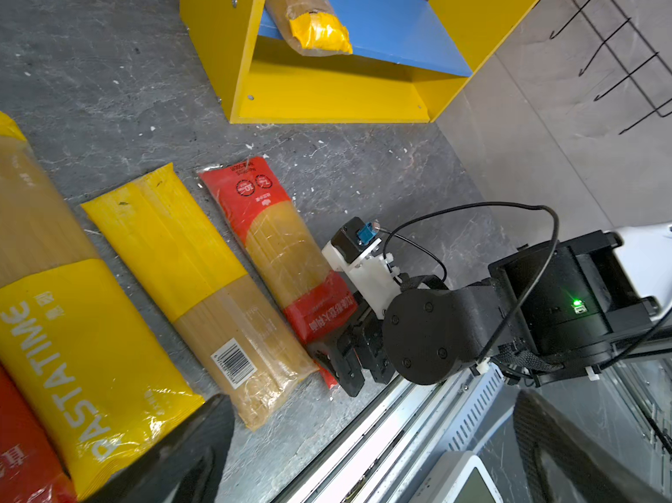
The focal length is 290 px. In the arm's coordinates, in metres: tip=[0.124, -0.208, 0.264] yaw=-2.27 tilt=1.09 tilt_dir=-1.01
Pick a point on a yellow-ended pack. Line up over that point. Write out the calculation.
Yellow-ended pack: pixel (106, 391)
Going straight down, the gripper lands at: (237, 428)
Error right in the picture ≈ -0.105 m
Error up in the picture ≈ 0.023 m
Picture right, in the arm's axes = (cos(yaw), sin(yaw)) = (cos(-2.27), sin(-2.27)) = (-0.644, -0.765)
Picture up, in the arm's axes = (-sin(yaw), cos(yaw)) = (0.765, -0.644)
Move = error right × picture right + error up × picture up = -0.105 × (-0.644, -0.765) + 0.023 × (0.765, -0.644) = (0.085, 0.066) m
New position = tip + move = (0.124, -0.208) + (0.085, 0.066) = (0.209, -0.142) m
Distance to move = √(0.085² + 0.066²) = 0.108 m
Lined up before moving (within 0.02 m)? 0.108 ≥ 0.02, so no
